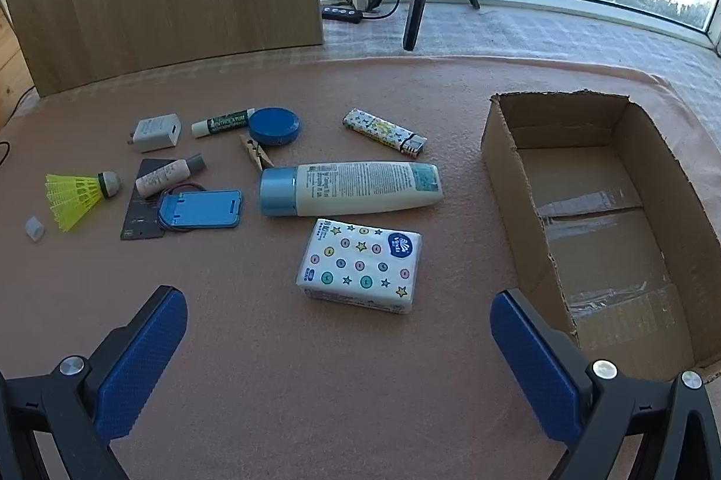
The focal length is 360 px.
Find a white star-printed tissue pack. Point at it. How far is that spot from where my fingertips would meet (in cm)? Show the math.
Where the fingertips would meet: pixel (339, 286), depth ~ 12.9 cm
White star-printed tissue pack: pixel (353, 264), depth ~ 23.6 cm
Forward = object depth - fingertip depth = 23.6 - 12.9 = 10.7 cm
Right of the fingertips ~ 1.0 cm
Down from the fingertips ~ 1.5 cm
Straight-line distance = sqrt(forward**2 + right**2 + down**2) = sqrt(10.7**2 + 1.0**2 + 1.5**2) = 10.9 cm
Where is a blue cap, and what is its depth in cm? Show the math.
Position in the image: (275, 126)
Opposite edges: (249, 126), (299, 126)
Apparent size = 299 - 249 = 50 px
Actual size ~ 4.9 cm
Depth = focal length * actual size / apparent size = 360 * 4.9 / 50 = 35.3 cm
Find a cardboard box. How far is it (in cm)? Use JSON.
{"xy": [620, 261], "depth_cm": 23.1}
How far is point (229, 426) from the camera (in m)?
0.197
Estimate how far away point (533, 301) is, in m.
0.209
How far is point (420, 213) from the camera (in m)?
0.288
